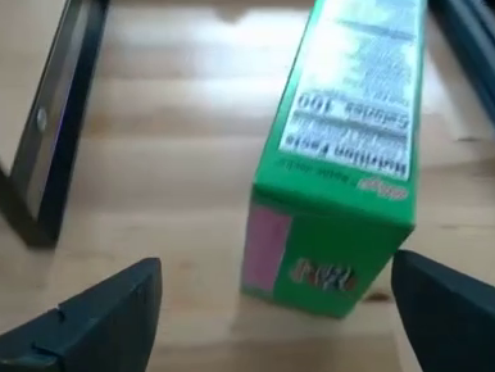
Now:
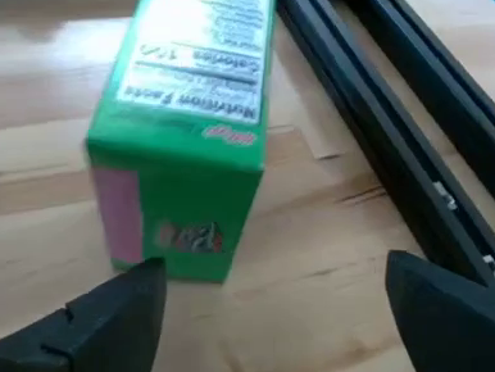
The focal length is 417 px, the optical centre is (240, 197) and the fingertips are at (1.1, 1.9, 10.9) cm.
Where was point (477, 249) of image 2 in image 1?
out of view
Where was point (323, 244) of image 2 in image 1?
[451, 206]
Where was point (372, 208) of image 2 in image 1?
out of view
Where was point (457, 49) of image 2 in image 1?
out of view
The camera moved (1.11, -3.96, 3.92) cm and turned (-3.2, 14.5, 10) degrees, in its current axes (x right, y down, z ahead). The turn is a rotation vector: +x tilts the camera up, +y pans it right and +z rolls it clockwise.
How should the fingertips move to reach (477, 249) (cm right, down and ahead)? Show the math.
Match in image 1: out of view, so can't triangulate
Depth ≈ 16.0 cm
Right of the camera = (x − centre x) × depth / focal length = (477 − 240) × 16.0 / 417 = 9.1 cm
Down from the camera = (y − centre y) × depth / focal length = (249 − 197) × 16.0 / 417 = 2.0 cm
Offset = (right, down, depth) − fingertips = (9.1, 2.0, 16.0) − (1.1, 1.9, 10.9) = (8.0, 0.1, 5.1) cm
Between the fingers? no
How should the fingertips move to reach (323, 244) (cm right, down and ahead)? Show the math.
Match in image 1: (451, 206)
Lens distortion: small
With the camera's turn undone = (451, 206) rotated by (3.2, -14.5, -10) degrees = (329, 158)
Shift in y = 158 − 244 = -86 px
Pixels from centre = 158 − 197 = -39 px
Depth = (focal length × move down − pixels from centre × move ahead) / shift = (417 × (-3.96) − (-39) × 3.92) / (-86) = (-1651.32 − (-152.88)) / (-86) = -1498.44 / (-86) = 17.4 cm
Right of the camera = (x − centre x) × depth / focal length = (323 − 240) × 17.4 / 417 = 3.5 cm
Down from the camera = (y − centre y) × depth / focal length = (244 − 197) × 17.4 / 417 = 2.0 cm
Offset = (right, down, depth) − fingertips = (3.5, 2.0, 17.4) − (1.1, 1.9, 10.9) = (2.4, 0.1, 6.5) cm
Between the fingers? no
